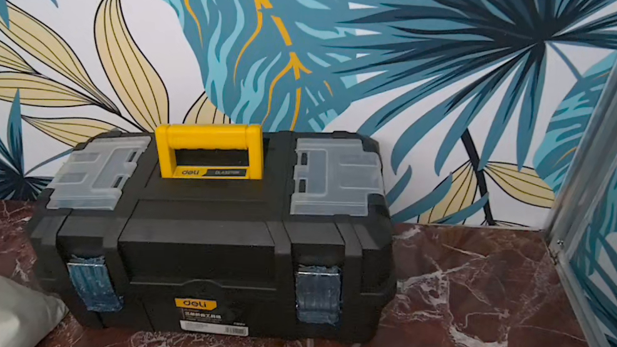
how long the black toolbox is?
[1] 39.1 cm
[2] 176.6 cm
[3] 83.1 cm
[1]
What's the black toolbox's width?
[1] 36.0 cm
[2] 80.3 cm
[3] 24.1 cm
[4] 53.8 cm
[3]
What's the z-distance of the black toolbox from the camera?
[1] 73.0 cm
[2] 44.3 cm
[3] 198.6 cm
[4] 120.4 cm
[2]
